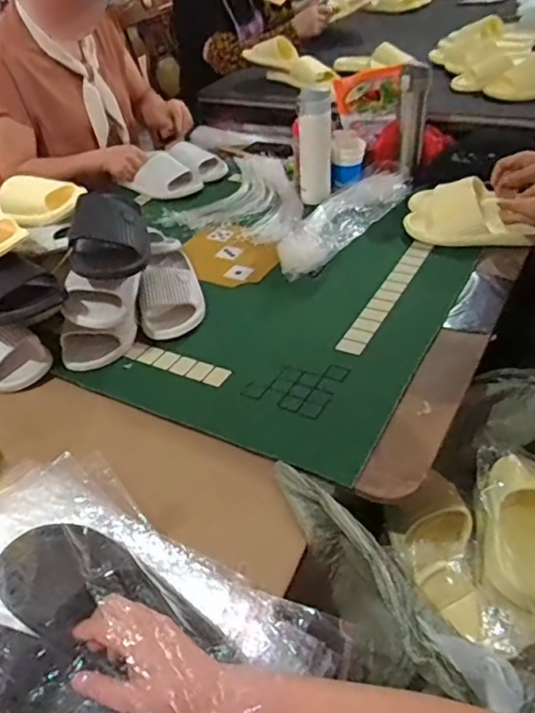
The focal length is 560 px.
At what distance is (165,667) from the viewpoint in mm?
416

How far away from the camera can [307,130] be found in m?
1.165

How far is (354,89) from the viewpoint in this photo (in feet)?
4.405

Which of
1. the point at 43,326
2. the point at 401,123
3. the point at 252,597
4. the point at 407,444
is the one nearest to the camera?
the point at 252,597

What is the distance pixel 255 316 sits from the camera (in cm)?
98.0

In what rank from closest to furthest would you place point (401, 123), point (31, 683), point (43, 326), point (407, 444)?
1. point (31, 683)
2. point (407, 444)
3. point (43, 326)
4. point (401, 123)

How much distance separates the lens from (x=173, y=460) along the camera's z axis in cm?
70.4

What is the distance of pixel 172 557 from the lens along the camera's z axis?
571 mm

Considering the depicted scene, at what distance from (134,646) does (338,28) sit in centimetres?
236.5

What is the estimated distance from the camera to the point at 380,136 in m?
1.394

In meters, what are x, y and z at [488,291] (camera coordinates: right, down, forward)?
(0.363, -0.105, 0.953)

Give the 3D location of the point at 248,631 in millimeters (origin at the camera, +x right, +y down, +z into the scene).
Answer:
(-18, 265, 524)

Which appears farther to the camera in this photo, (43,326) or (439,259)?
(439,259)

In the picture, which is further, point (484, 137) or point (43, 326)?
point (484, 137)

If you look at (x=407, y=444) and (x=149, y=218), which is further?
(x=149, y=218)

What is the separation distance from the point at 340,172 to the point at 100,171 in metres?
0.568

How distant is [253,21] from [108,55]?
80.5 cm

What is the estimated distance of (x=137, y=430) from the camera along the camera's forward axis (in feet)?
2.402

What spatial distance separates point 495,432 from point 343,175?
26.81 inches

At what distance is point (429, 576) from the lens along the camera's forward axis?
2.232ft

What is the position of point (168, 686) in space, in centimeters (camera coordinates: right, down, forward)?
(-7.5, 24.8, 40.6)

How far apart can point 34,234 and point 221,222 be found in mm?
420

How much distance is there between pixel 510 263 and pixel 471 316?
0.618ft
